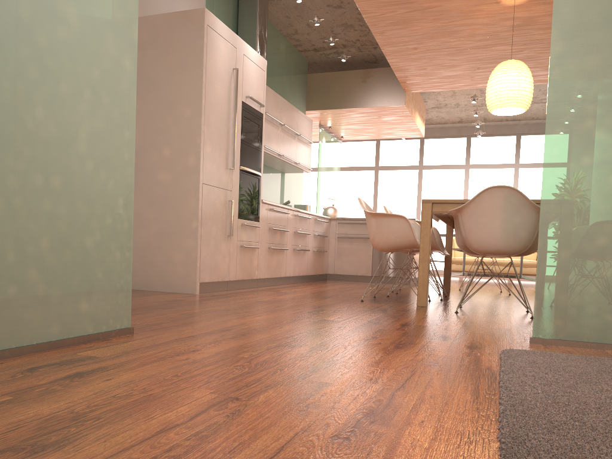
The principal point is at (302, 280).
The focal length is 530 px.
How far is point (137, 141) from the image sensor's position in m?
4.44

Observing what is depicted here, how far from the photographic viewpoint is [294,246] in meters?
6.27

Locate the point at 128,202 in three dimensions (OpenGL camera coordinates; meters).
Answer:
(-0.71, 0.32, -2.15)

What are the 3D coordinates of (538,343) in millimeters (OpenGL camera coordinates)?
(1070, -283, -2387)

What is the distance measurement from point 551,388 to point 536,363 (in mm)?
372

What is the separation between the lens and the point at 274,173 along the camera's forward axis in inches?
288

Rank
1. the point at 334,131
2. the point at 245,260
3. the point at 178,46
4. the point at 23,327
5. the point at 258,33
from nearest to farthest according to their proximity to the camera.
1. the point at 23,327
2. the point at 178,46
3. the point at 245,260
4. the point at 258,33
5. the point at 334,131

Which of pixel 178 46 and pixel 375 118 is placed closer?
pixel 178 46

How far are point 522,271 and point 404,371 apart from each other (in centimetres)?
880

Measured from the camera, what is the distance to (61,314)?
1860 mm

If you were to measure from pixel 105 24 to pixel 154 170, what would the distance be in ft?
8.06

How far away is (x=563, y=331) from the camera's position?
2.36 m

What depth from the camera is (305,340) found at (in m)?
2.21

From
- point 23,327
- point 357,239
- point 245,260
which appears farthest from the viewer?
point 357,239

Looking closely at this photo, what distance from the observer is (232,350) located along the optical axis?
1933 mm

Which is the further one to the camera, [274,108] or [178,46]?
[274,108]

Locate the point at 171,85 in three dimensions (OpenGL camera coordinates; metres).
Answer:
(-1.06, 1.60, -4.30)

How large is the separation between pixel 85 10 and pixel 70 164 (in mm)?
556

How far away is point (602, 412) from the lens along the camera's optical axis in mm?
1237

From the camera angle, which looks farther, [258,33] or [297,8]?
[297,8]

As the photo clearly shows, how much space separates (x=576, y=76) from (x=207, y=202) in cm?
287

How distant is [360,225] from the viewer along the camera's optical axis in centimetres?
737

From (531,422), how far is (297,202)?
7.26m
